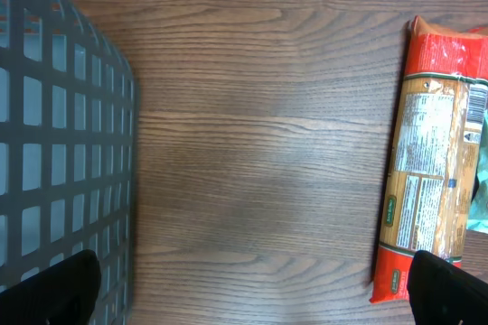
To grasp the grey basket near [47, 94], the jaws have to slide left.
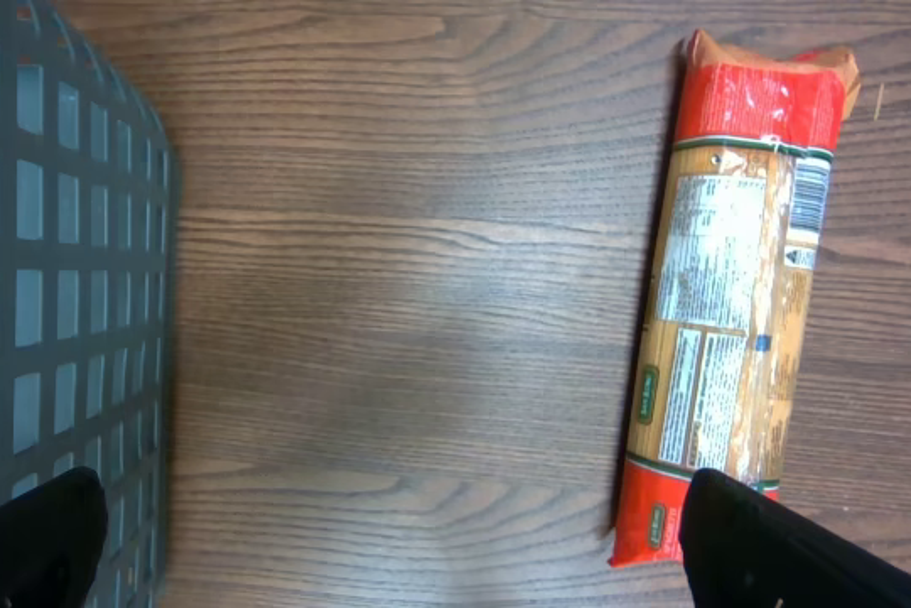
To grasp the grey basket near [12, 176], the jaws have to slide left.
